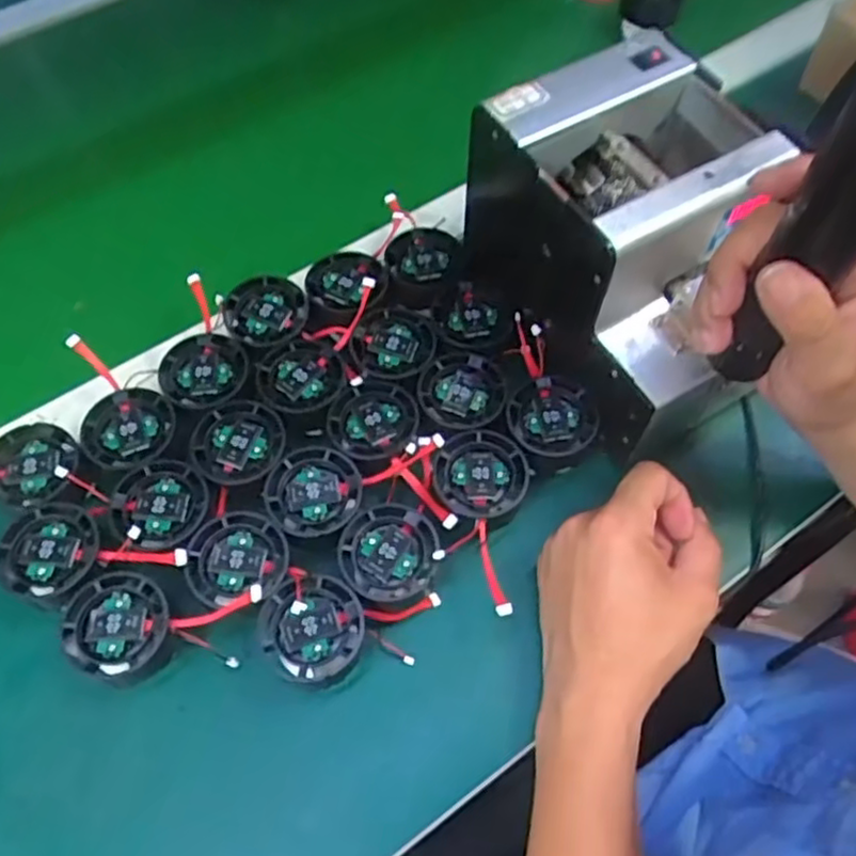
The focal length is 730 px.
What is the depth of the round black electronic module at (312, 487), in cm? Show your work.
Edges: (262, 492), (362, 492)
Physical size ≈ 5.6 cm
Apparent size = 362 - 262 = 100 px
Depth = focal length * physical size / apparent size = 730 * 5.6 / 100 = 40.9 cm
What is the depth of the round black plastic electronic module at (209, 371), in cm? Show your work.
Edges: (157, 372), (249, 372)
Physical size ≈ 5.6 cm
Apparent size = 249 - 157 = 92 px
Depth = focal length * physical size / apparent size = 730 * 5.6 / 92 = 44.4 cm
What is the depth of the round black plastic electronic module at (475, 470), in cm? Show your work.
Edges: (432, 474), (531, 474)
Physical size ≈ 5.6 cm
Apparent size = 531 - 432 = 99 px
Depth = focal length * physical size / apparent size = 730 * 5.6 / 99 = 41.3 cm
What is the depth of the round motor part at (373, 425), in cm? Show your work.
Edges: (326, 419), (420, 419)
Physical size ≈ 5.5 cm
Apparent size = 420 - 326 = 94 px
Depth = focal length * physical size / apparent size = 730 * 5.5 / 94 = 42.7 cm
